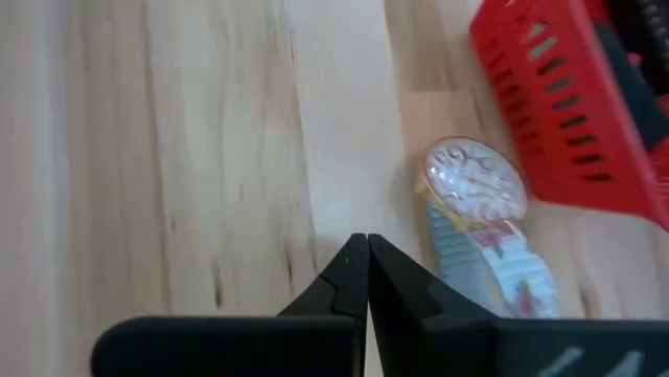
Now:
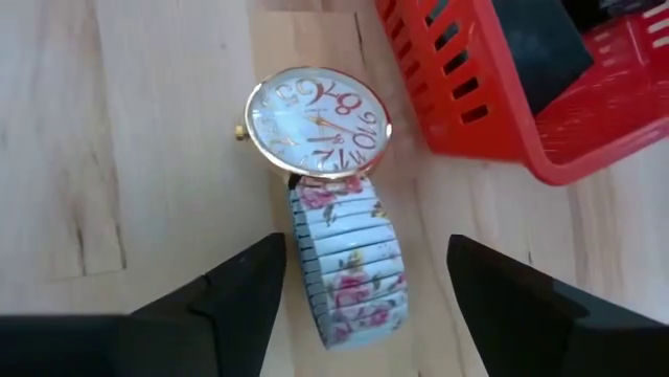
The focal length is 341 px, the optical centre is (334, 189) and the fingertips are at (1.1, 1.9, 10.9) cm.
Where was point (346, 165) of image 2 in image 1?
[499, 214]
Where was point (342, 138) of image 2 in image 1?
[491, 193]
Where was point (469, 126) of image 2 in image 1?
[589, 184]
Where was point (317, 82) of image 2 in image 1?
[462, 149]
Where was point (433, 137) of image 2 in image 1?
[542, 188]
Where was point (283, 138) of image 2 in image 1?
[450, 193]
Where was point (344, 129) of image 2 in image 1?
[490, 186]
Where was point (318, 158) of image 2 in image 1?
[479, 208]
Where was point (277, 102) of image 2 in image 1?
[438, 165]
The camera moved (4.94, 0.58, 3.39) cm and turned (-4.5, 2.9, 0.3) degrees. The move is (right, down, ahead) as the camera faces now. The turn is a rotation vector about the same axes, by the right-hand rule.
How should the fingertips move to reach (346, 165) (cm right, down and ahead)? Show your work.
In image 1: (499, 214)
Lens distortion: small
With the camera's turn undone = (499, 214) rotated by (4.5, -2.9, -0.3) degrees = (478, 186)
Shift in x = 478 − 346 = 132 px
Pixels from centre = 478 − 334 = 144 px
Depth = (focal length × move right − pixels from centre × move ahead) ÷ shift = (341 × 4.94 − 144 × 3.39) ÷ 132 = (1684.54 − 488.16) ÷ 132 = 1196.38 ÷ 132 = 9.1 cm
Right of the camera = (x − centre x) × depth ÷ focal length = (346 − 334) × 9.1 ÷ 341 = 0.3 cm
Down from the camera = (y − centre y) × depth ÷ focal length = (165 − 189) × 9.1 ÷ 341 = -0.6 cm
From the fingertips = (right, down, depth) − fingertips = (0.3, -0.6, 9.1) − (1.1, 1.9, 10.9) = (-0.8, -2.5, -1.8) cm
Would closing now pinch that exact spot? no
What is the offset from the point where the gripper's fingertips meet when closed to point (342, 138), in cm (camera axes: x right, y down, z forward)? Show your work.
In image 1: (491, 193)
Lens distortion: small
With the camera's turn undone = (491, 193) rotated by (4.5, -2.9, -0.3) degrees = (471, 166)
Shift in x = 471 − 342 = 129 px
Pixels from centre = 471 − 334 = 137 px
Depth = (focal length × move right − pixels from centre × move ahead) ÷ shift = (341 × 4.94 − 137 × 3.39) ÷ 129 = (1684.54 − 464.43) ÷ 129 = 1220.11 ÷ 129 = 9.5 cm
Right of the camera = (x − centre x) × depth ÷ focal length = (342 − 334) × 9.5 ÷ 341 = 0.2 cm
Down from the camera = (y − centre y) × depth ÷ focal length = (138 − 189) × 9.5 ÷ 341 = -1.4 cm
From the fingertips = (right, down, depth) − fingertips = (0.2, -1.4, 9.5) − (1.1, 1.9, 10.9) = (-0.9, -3.3, -1.4) cm
Would closing now pinch that exact spot? no
